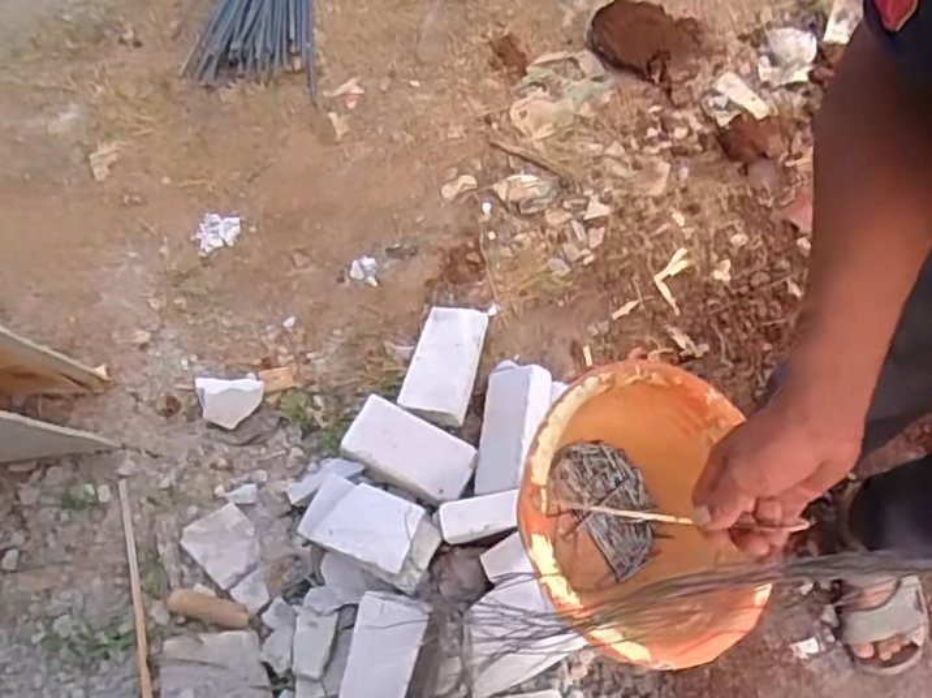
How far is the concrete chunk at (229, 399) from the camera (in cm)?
133.9
